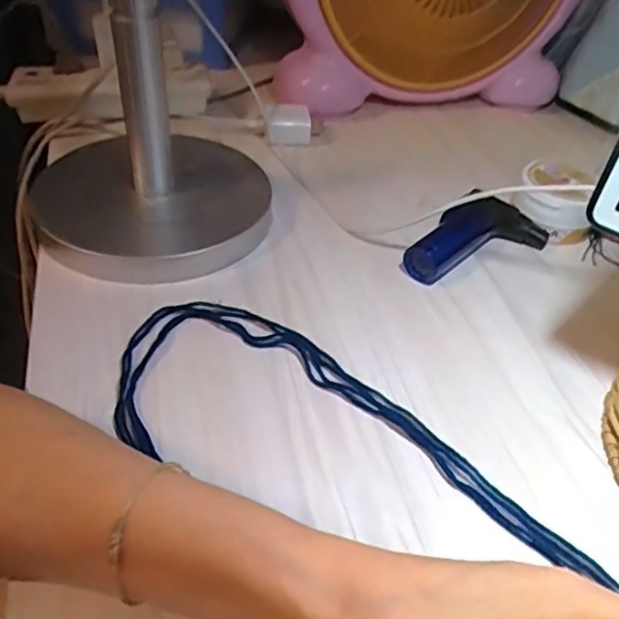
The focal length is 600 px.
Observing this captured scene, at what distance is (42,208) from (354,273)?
0.927ft

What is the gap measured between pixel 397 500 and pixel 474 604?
5.04 inches

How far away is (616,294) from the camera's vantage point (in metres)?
0.433

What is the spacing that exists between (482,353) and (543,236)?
14.6 centimetres

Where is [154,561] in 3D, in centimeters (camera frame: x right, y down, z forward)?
(-5.3, 8.6, 20.6)

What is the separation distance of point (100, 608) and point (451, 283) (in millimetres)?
303

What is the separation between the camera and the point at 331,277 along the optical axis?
0.432 metres

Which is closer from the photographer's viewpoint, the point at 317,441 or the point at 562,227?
the point at 317,441

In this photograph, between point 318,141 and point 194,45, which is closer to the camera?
point 318,141

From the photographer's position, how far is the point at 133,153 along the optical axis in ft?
1.483

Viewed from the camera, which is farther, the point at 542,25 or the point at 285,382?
the point at 542,25

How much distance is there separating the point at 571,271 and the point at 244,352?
265 mm

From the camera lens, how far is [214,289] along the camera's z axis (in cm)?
41.7

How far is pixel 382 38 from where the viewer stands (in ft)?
1.979

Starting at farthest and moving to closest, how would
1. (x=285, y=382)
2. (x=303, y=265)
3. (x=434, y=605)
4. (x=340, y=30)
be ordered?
(x=340, y=30) > (x=303, y=265) > (x=285, y=382) > (x=434, y=605)

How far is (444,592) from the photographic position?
0.577 feet

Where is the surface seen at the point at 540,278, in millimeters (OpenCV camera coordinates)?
(172, -24, 449)

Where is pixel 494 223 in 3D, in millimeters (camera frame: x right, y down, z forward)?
(140, -65, 455)

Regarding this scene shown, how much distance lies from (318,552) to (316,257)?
0.923 ft

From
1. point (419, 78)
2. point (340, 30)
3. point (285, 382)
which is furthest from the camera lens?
point (419, 78)

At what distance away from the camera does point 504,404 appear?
353 mm

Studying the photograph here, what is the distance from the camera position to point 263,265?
0.436 meters

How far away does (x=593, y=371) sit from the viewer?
1.245ft
